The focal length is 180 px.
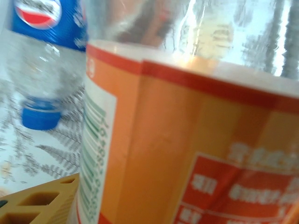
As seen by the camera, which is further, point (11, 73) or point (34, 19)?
point (11, 73)

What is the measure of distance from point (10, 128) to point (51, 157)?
5.1cm

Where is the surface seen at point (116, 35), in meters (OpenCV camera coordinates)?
(-0.029, -0.073, 0.175)

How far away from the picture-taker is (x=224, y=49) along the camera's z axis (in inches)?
6.48

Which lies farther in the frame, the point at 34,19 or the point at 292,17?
the point at 292,17

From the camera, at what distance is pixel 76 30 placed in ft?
0.425

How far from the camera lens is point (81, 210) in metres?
0.062

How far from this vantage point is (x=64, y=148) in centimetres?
18.1

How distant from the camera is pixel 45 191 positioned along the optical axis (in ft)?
0.230

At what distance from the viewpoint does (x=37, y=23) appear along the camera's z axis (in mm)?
119

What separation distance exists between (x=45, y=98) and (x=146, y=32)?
105 millimetres

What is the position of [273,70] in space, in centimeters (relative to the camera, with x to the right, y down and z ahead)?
(11.1, -3.7, 16.1)

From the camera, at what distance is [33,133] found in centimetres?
18.2

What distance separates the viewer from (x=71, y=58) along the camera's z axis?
0.495ft

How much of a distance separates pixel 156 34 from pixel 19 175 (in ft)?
0.642

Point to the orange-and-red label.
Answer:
[186,140]

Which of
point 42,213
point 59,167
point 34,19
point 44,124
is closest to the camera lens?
point 42,213

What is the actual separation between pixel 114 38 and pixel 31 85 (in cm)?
8.5
